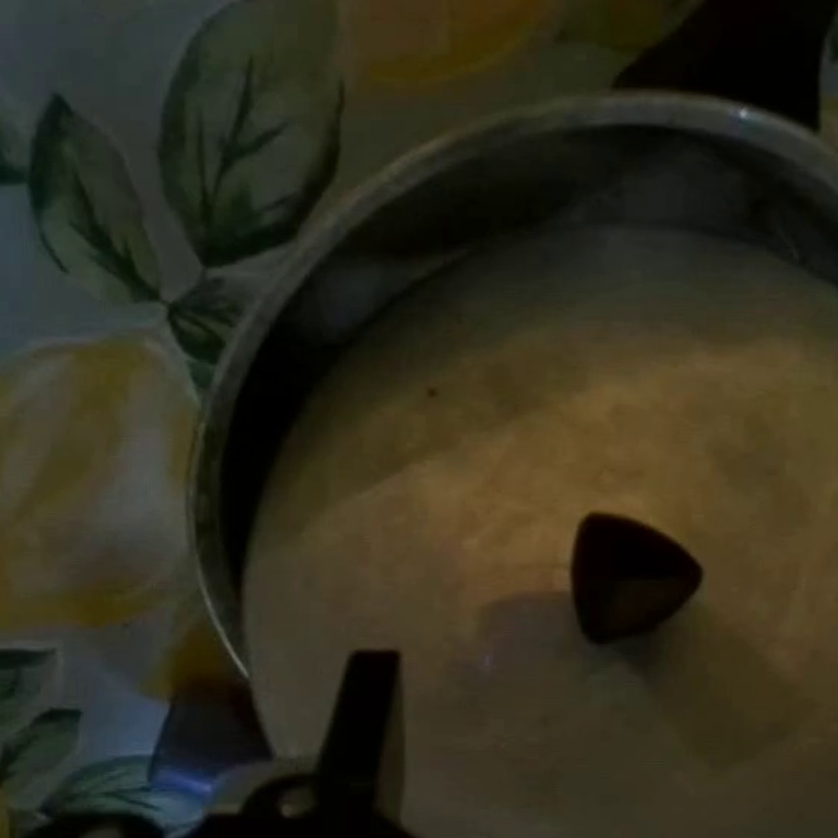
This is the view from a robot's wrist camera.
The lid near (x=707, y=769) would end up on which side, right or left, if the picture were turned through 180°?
left

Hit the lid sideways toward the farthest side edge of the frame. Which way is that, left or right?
left

